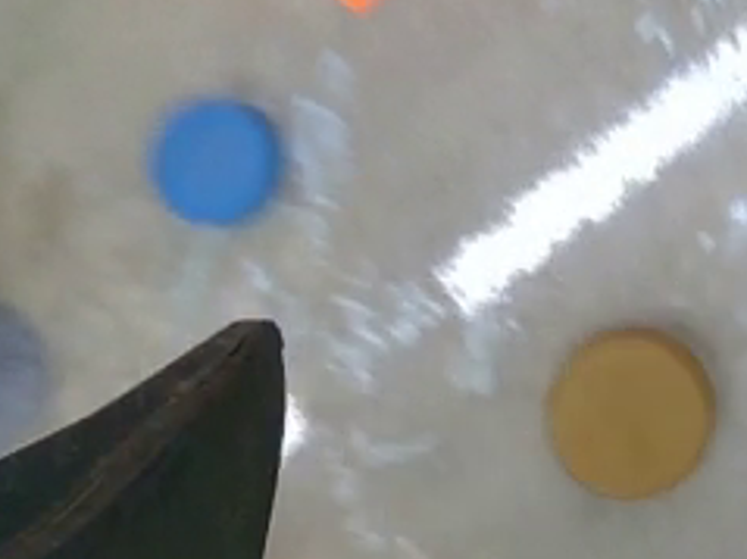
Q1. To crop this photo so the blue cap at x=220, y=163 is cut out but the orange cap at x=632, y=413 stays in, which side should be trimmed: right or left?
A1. left

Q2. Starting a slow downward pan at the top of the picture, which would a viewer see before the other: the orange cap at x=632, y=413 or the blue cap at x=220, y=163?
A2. the blue cap

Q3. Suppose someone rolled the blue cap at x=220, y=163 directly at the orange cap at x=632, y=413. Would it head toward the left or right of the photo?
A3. right

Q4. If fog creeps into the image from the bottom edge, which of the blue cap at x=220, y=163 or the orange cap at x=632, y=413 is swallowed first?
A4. the orange cap

